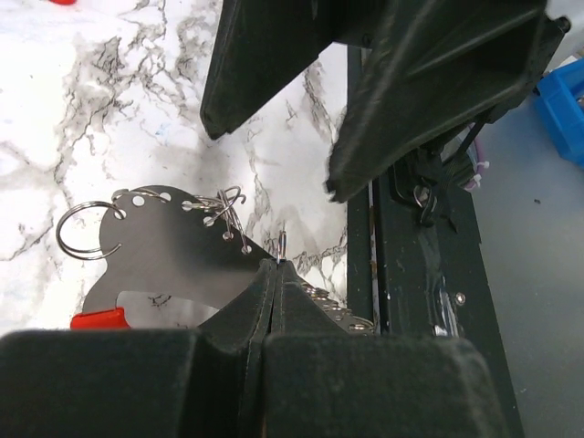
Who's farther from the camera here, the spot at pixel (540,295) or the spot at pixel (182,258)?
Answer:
The spot at pixel (540,295)
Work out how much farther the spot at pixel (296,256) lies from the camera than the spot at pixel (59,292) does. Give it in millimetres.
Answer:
~77 mm
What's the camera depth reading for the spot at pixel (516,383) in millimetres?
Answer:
~294 mm
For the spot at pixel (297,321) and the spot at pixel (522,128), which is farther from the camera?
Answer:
The spot at pixel (522,128)
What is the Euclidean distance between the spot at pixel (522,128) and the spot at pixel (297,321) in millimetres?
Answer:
~618 mm
